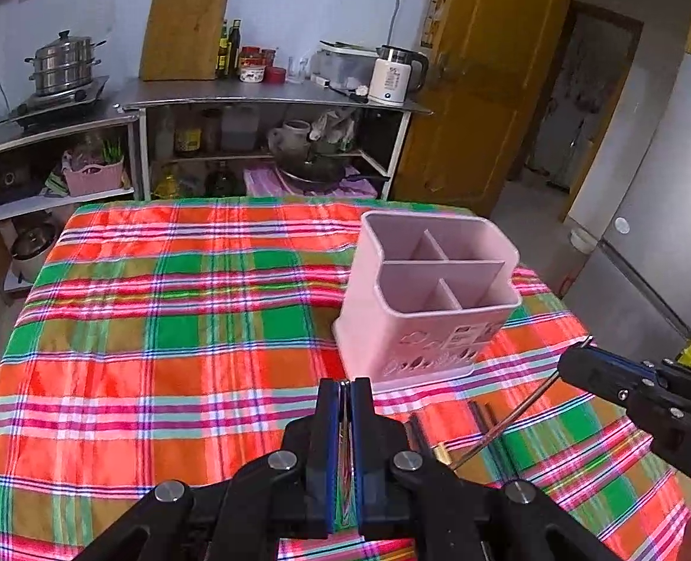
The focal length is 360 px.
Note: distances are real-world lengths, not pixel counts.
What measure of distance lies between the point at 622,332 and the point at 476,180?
125.4 cm

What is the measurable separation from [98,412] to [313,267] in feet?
0.97

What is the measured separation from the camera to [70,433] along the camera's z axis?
0.23 meters

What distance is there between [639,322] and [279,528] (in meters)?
1.29

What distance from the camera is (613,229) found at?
991 millimetres

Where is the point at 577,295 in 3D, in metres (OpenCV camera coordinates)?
(0.859, 0.048, 1.148)

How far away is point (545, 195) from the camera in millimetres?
3219

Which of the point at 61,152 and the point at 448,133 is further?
the point at 448,133

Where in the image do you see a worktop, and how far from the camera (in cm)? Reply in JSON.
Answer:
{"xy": [127, 354], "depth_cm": 30.3}

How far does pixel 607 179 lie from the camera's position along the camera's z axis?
2312 mm

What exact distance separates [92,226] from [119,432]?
13.94 inches

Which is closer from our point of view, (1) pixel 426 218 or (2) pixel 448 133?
(1) pixel 426 218

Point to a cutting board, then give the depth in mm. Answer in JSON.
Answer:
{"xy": [184, 32], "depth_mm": 1111}

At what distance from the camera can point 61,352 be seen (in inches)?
11.03

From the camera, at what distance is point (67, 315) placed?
313 millimetres

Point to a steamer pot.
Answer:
(65,62)

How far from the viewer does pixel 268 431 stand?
283 millimetres

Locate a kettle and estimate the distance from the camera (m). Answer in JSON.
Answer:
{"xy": [394, 74], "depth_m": 1.223}

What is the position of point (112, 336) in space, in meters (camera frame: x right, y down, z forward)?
(-0.237, 0.055, 0.312)

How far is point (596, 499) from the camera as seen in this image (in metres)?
0.26

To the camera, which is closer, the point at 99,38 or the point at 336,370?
the point at 336,370
